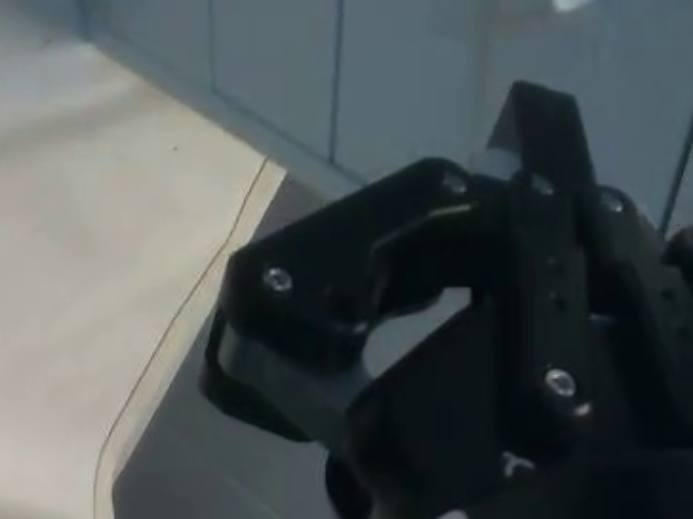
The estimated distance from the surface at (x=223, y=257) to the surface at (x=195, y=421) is 0.811 m.
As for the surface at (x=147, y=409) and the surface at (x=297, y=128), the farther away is the surface at (x=147, y=409).
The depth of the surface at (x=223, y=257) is 0.760 m.
